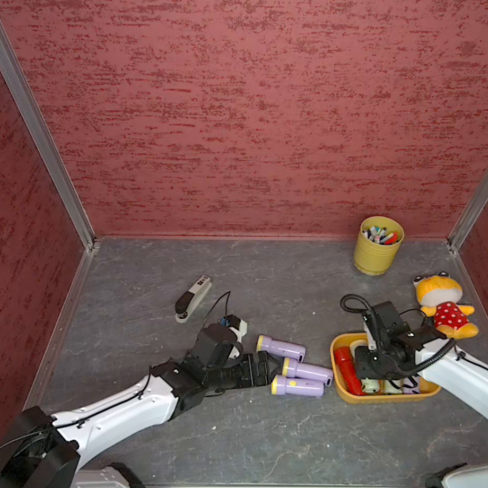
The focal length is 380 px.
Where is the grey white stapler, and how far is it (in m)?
(200, 288), 1.059 m
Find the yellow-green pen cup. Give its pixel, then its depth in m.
(378, 241), 1.051 m
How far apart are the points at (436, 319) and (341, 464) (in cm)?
44.9
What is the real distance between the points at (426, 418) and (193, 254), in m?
0.775
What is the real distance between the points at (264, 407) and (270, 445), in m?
0.085
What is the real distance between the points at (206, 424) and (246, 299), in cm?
35.8
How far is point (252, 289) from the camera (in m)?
1.114
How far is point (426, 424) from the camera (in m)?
0.873
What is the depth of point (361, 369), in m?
0.802
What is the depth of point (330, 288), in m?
1.117
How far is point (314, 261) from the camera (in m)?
1.182
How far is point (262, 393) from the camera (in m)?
0.913
